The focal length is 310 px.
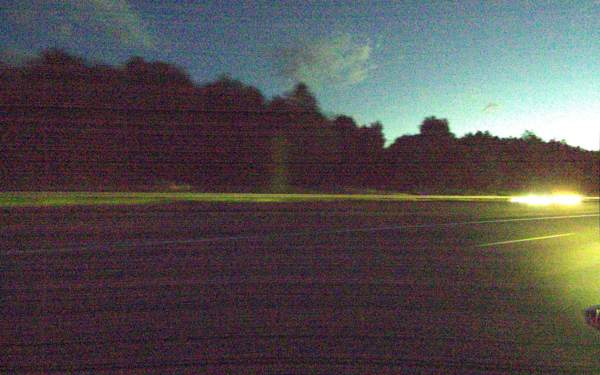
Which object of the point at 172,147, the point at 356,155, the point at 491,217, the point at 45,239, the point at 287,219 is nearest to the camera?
the point at 45,239

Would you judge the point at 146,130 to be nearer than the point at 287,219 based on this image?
No

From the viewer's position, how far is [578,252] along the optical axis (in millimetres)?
7749

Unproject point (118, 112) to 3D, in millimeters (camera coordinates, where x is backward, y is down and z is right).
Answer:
(-42574, -10261, -25359)

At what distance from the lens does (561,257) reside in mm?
7068

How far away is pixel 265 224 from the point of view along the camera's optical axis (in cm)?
1047

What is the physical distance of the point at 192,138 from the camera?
4925 centimetres

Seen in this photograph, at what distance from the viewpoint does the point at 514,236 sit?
33.6 ft

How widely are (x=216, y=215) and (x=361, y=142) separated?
6935 cm

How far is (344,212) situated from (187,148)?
4145 centimetres

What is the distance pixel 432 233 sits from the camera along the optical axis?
1039cm

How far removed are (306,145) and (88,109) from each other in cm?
3481

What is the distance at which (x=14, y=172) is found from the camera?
4321cm

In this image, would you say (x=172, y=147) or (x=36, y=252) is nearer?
(x=36, y=252)

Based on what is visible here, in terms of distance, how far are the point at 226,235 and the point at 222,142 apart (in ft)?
173

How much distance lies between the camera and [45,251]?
646 cm

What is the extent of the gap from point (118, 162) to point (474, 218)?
5374 cm

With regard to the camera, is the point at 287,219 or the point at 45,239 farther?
the point at 287,219

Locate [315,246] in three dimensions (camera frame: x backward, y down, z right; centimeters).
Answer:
(-770, 136, 33)

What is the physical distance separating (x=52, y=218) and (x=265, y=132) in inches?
1839

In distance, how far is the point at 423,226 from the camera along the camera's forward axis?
40.7 feet

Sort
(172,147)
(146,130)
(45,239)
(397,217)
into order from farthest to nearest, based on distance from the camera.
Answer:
(146,130), (172,147), (397,217), (45,239)

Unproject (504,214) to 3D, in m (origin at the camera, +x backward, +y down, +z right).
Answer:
(-18.07, 1.42, 11.85)
